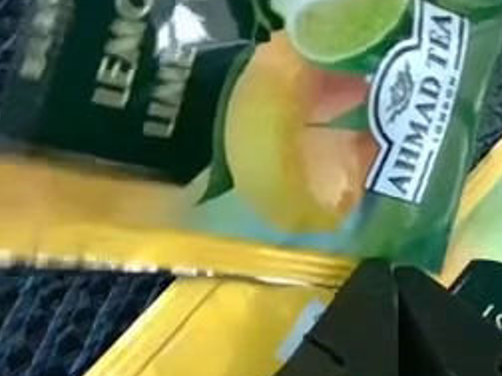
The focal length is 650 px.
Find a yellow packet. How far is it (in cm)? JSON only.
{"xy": [212, 339], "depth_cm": 10.3}
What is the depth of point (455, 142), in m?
0.12
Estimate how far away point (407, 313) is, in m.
0.09
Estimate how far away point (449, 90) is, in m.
0.12
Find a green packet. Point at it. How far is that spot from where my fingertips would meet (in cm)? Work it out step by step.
Where the fingertips would meet: at (400, 291), depth: about 11.0 cm
Green packet: at (269, 6), depth: about 10.1 cm
Forward = object depth - fingertip depth = 10.1 - 11.0 = -0.9 cm
Right of the fingertips: about -2.1 cm
Down from the fingertips: about -4.6 cm
Total distance = sqrt(forward^2 + right^2 + down^2) = sqrt((-0.9)^2 + (-2.1)^2 + (-4.6)^2) = 5.1 cm
